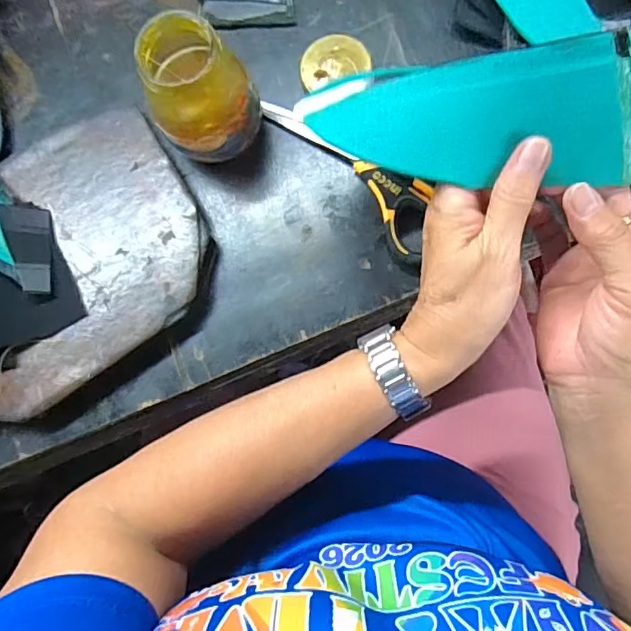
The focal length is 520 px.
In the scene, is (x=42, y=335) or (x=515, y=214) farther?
(x=42, y=335)

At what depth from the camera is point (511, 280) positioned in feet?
0.838

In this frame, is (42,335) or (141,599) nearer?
(141,599)

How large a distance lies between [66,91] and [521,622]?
18.52 inches

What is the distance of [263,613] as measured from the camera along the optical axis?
0.713 ft

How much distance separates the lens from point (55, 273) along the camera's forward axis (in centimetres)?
38.4

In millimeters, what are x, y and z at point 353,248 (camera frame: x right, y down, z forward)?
(30, -49, 389)

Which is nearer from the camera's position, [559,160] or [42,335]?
[559,160]

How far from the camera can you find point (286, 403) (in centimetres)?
29.2

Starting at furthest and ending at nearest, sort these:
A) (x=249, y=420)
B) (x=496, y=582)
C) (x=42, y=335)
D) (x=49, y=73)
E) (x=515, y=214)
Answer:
(x=49, y=73)
(x=42, y=335)
(x=249, y=420)
(x=515, y=214)
(x=496, y=582)

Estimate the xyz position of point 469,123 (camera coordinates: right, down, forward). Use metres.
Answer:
(0.075, -0.093, 0.252)

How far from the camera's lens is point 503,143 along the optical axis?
0.842 feet

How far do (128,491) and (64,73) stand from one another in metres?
0.334

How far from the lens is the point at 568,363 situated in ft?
0.886

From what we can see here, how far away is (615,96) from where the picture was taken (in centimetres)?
25.2

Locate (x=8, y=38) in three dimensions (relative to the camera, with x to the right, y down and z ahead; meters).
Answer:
(-0.237, -0.215, 0.445)

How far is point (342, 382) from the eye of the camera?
28.2cm

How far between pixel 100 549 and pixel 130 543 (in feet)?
0.043

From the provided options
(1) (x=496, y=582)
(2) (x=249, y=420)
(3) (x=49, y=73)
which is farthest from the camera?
(3) (x=49, y=73)

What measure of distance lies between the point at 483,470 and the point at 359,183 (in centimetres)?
27.6

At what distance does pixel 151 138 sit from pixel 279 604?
0.326 metres

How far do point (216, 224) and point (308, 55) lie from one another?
14.5cm

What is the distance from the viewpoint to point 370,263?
15.14 inches
